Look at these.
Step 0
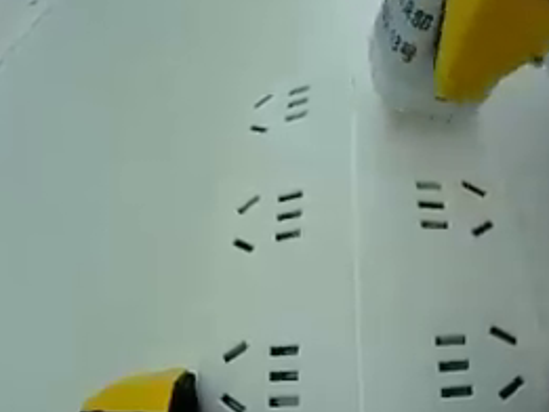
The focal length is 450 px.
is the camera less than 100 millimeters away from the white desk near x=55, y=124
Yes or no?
no
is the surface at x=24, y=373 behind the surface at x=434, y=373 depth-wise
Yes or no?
yes
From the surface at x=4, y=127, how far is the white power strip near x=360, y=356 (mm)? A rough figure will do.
about 257 millimeters
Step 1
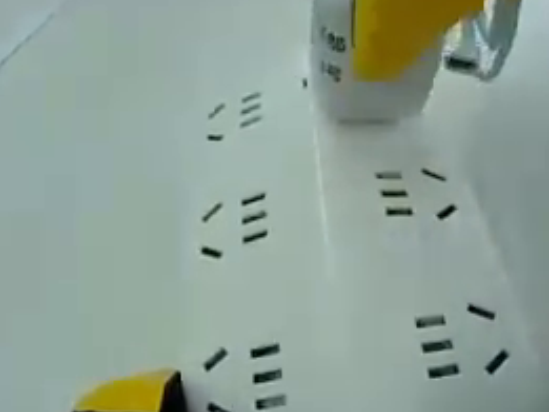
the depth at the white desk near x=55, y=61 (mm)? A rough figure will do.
about 269 millimeters
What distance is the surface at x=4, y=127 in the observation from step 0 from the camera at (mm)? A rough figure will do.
about 245 millimeters
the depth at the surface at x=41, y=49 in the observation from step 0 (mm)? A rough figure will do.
about 294 millimeters
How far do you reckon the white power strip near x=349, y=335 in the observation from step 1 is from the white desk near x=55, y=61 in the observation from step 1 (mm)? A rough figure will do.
about 269 millimeters
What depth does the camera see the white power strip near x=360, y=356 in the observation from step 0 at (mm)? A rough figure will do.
about 97 millimeters
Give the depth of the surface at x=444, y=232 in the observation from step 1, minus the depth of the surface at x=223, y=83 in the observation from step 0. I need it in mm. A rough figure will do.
-98 millimeters
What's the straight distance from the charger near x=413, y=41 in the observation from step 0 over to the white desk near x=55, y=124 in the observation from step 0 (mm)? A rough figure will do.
about 203 millimeters
